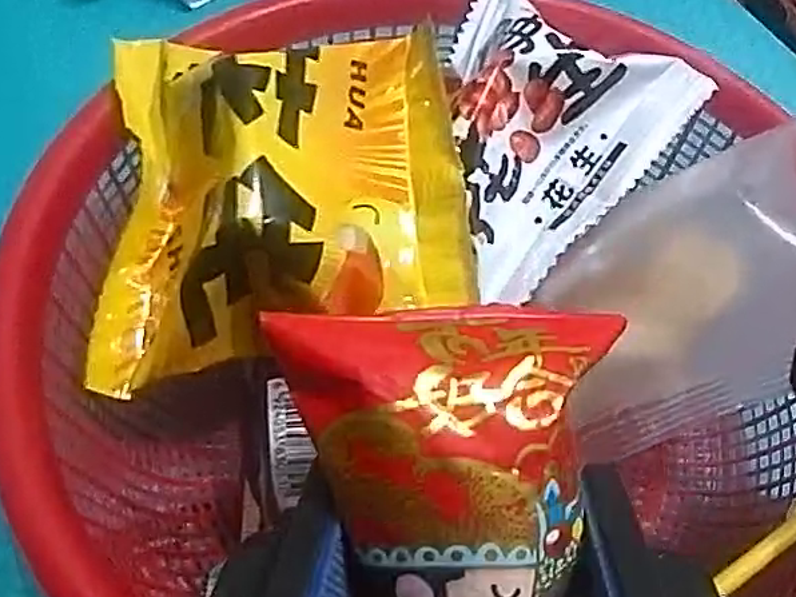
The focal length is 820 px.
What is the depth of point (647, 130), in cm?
17.1
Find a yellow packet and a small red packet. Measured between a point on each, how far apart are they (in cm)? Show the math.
Yellow packet: pixel (301, 180), depth ≈ 13.3 cm
Small red packet: pixel (434, 416), depth ≈ 9.7 cm
Gap in the image plane ≈ 4.0 cm
Depth gap = 13.3 − 9.7 = 3.6 cm
Straight-line distance = √(gap in the image plane² + depth gap²) = √(4.0² + 3.6²) = 5.4 cm
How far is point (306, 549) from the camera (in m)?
0.095
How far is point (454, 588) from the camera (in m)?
0.097
